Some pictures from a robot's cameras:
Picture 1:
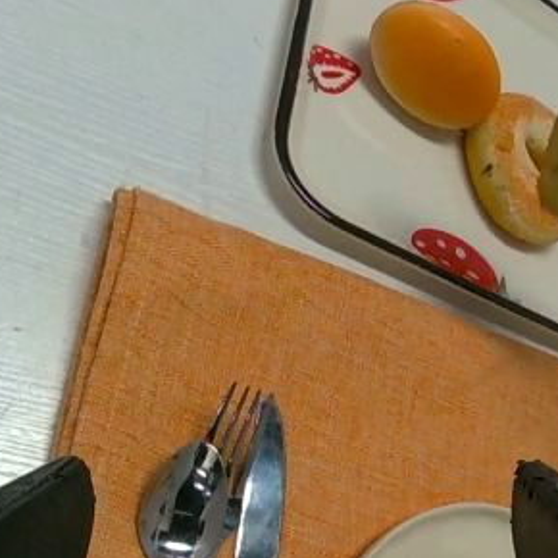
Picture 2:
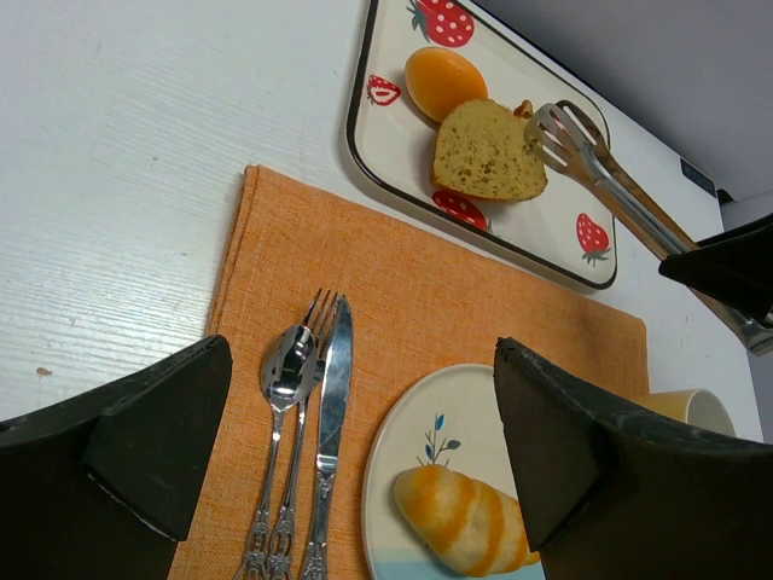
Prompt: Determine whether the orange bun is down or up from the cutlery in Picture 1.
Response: up

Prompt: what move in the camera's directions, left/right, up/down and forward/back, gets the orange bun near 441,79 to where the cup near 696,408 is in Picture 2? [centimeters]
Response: right by 21.9 centimetres, down by 28.8 centimetres and back by 1.2 centimetres

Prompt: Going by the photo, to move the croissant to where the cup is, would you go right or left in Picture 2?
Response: right

